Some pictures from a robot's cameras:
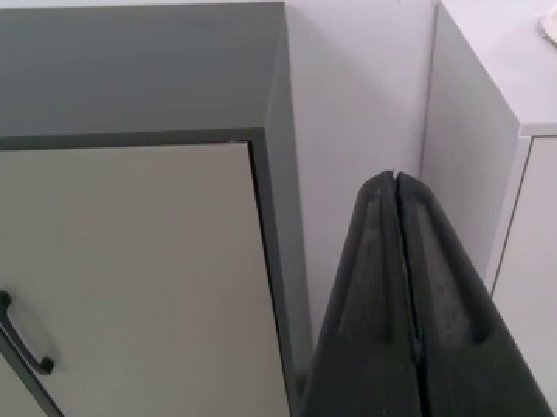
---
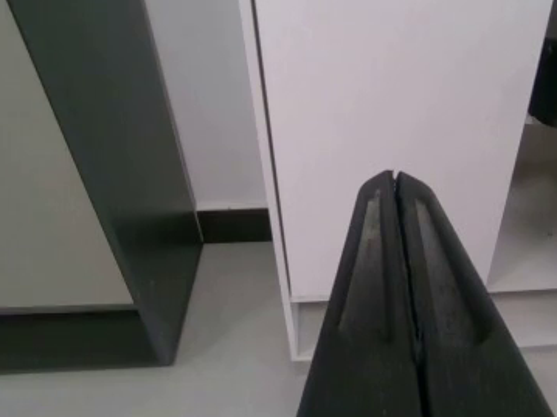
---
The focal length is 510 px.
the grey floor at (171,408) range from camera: 65 cm
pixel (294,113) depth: 44 cm
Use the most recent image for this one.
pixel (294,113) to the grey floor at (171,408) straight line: 41 cm
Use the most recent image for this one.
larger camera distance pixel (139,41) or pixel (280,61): pixel (139,41)
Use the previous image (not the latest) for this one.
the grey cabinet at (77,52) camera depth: 47 cm
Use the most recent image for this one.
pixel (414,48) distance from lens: 40 cm
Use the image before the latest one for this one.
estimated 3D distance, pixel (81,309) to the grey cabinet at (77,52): 22 cm
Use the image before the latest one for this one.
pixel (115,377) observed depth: 52 cm
